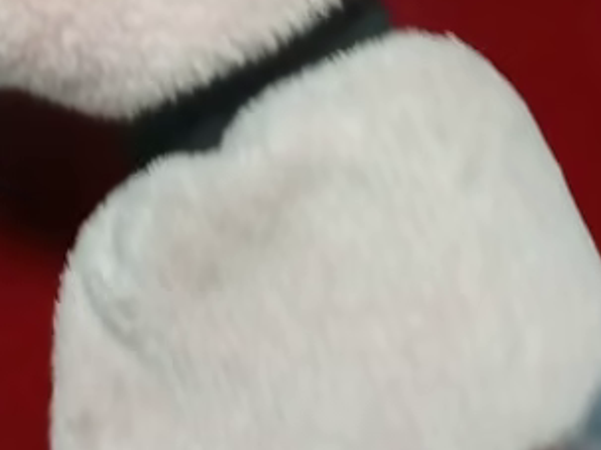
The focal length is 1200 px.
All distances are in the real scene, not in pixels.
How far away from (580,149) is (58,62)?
0.147 m

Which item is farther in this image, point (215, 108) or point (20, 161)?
point (20, 161)

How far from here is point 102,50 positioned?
8.01 inches

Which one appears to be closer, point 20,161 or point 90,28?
point 90,28

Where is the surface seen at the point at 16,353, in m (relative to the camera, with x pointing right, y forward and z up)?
(-0.064, 0.271, -0.029)

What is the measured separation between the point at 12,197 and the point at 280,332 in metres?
0.091

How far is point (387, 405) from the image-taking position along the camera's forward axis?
20.7cm

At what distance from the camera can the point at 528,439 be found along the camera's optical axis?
0.214m

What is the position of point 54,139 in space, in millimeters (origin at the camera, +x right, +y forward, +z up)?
(-55, 271, 19)

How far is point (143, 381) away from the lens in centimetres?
21.2

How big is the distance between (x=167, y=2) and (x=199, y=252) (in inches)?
1.67

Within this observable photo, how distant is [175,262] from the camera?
207mm

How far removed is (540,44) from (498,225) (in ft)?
0.318

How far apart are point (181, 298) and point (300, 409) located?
28mm

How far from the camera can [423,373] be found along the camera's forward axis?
207 mm

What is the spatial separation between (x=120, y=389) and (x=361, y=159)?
0.194 feet

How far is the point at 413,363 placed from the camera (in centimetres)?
20.7

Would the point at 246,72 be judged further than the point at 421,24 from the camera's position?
No

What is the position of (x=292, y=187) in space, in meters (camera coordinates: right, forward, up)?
(-0.001, 0.206, 0.006)

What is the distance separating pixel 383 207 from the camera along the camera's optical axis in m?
0.209

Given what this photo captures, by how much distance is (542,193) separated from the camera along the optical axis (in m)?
0.222
